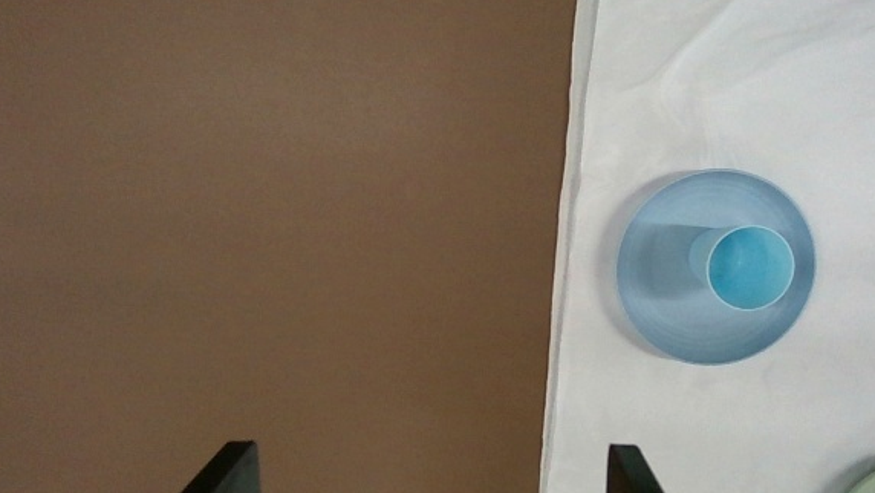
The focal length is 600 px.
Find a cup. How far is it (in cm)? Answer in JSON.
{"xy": [748, 267], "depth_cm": 56.5}
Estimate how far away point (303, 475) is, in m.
0.655
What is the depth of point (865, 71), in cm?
57.4
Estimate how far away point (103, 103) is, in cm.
61.3
